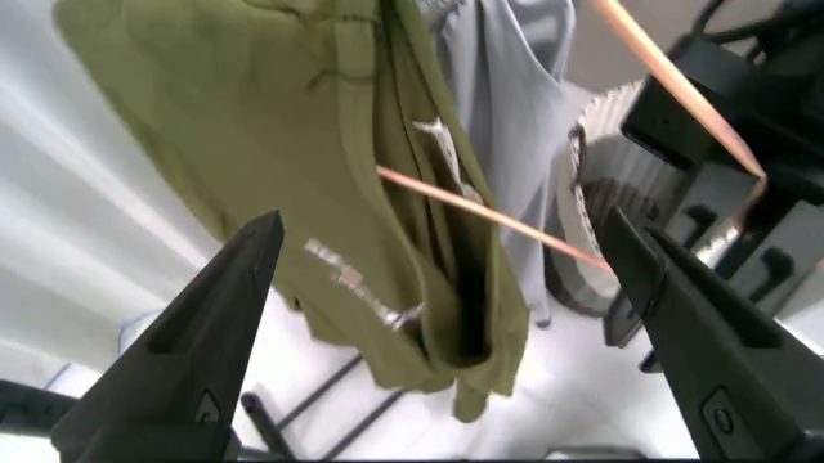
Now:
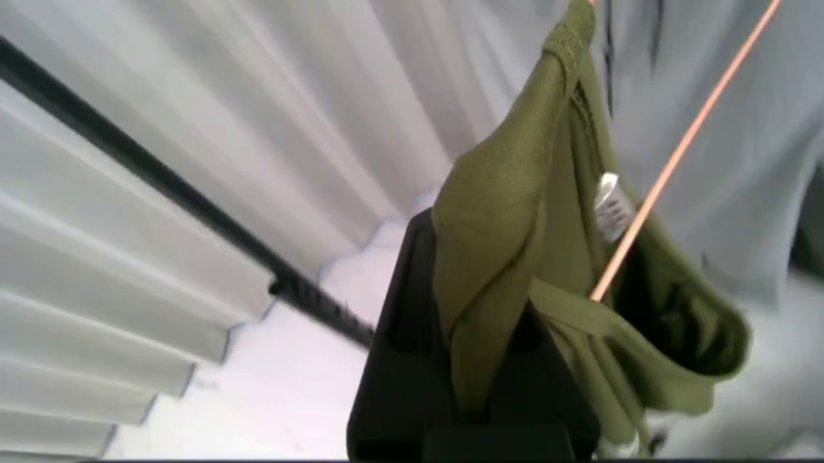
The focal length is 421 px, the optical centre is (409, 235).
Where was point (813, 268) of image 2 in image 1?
[568, 302]
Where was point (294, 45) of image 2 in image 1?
[61, 87]
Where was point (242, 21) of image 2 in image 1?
out of view
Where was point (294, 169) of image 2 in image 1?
[74, 222]
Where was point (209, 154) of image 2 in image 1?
out of view
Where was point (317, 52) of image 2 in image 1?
[96, 95]
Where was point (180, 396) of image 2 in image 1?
out of view
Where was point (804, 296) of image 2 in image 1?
[564, 322]
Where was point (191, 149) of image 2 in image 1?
out of view
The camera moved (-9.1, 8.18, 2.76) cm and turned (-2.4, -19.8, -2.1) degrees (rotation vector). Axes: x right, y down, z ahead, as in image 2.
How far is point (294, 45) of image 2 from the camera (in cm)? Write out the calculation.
Same point in image 1: (61, 87)
Lens distortion: small
Without the rotation = (61, 87) rotated by (2.4, 19.8, 2.1) degrees = (259, 87)
Disparity in y = 87 - 45 = 42 px
Pixels from centre = 87 - 235 = -148 px
Depth = (focal length * move down - pixels from centre * move ahead) / disparity = (421 * 8.18 - (-148) * 2.76) / 42 = (3443.78 - (-408.48)) / 42 = 3852.26 / 42 = 91.7 cm
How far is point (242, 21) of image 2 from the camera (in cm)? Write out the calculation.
Same point in image 1: out of view, so can't triangulate
Depth by eye ~ 84.3 cm
